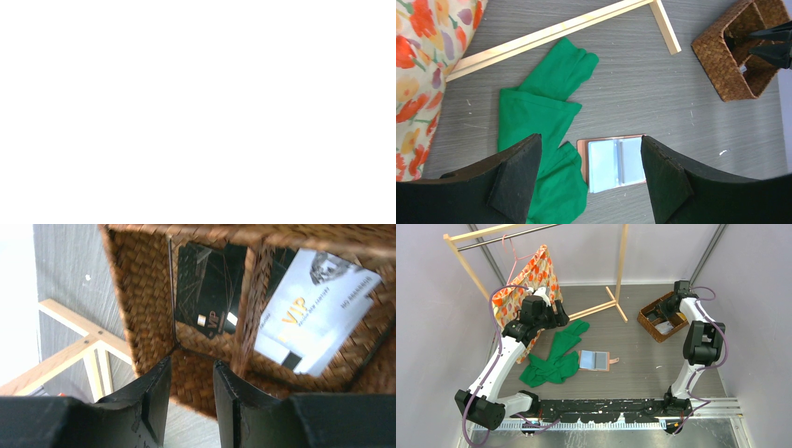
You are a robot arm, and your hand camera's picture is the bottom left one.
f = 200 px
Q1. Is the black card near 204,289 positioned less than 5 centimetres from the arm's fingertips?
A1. no

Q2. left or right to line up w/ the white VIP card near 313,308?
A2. right

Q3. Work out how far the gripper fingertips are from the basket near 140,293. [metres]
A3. 0.08

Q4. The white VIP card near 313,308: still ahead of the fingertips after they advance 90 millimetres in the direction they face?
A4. no

